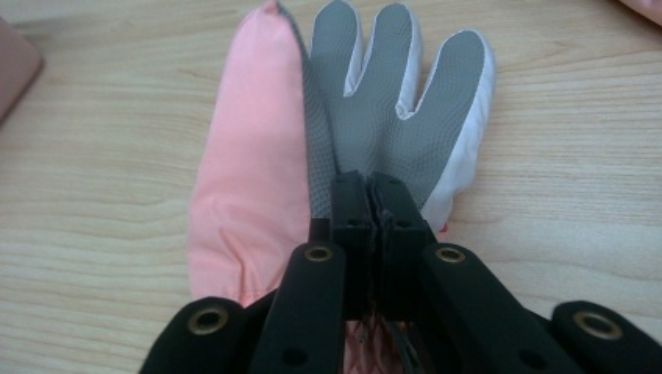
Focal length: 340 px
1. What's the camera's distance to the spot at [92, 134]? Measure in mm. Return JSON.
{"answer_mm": 213}
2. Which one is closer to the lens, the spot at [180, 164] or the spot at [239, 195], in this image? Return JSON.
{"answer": "spot at [239, 195]"}
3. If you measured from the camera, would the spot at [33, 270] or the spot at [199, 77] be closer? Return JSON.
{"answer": "spot at [33, 270]"}
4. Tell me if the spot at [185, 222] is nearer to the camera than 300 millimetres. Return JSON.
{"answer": true}
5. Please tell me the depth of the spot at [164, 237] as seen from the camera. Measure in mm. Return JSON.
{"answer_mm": 162}
